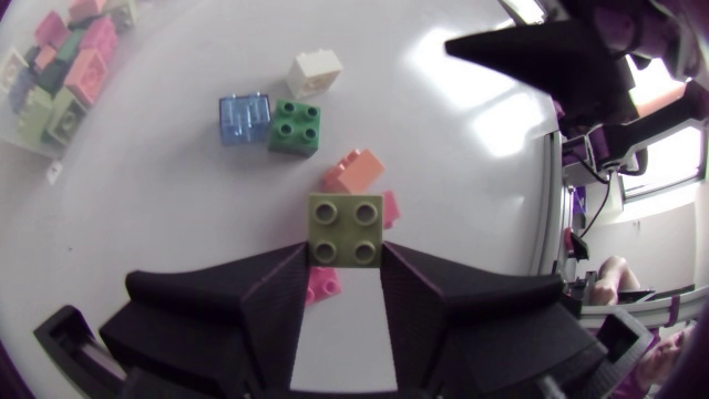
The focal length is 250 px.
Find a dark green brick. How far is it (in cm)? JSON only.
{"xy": [295, 126], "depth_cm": 15.7}
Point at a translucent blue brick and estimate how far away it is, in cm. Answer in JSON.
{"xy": [245, 116], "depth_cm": 13.8}
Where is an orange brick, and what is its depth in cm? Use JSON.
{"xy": [355, 172], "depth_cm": 15.6}
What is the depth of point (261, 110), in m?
0.143
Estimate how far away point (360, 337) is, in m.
0.163
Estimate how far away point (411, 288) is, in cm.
6.4
